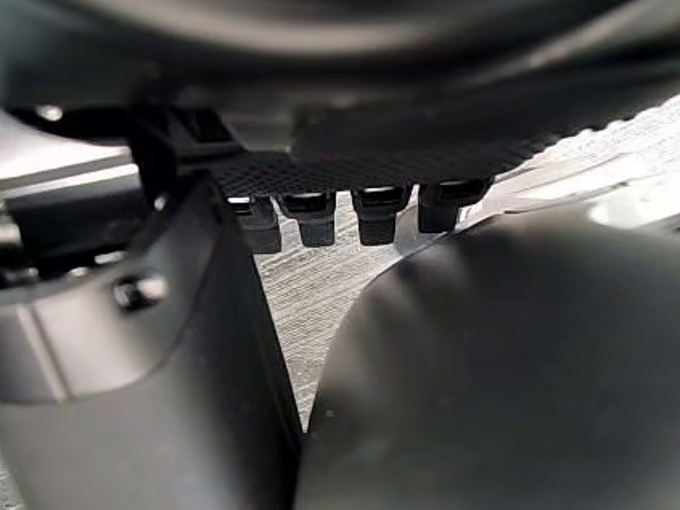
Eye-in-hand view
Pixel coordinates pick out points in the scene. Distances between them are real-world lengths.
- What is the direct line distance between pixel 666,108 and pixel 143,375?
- Close to 28.3 in.
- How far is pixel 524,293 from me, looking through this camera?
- Looks like 3.2 in.
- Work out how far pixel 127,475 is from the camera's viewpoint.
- 2.1 in from the camera.
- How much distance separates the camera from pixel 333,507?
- That's 2.4 in.
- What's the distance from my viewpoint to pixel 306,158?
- Pixel 306,158 sits about 2.8 in away.
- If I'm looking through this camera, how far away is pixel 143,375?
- About 2.1 in from the camera.
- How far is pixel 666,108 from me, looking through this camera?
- 24.0 in.
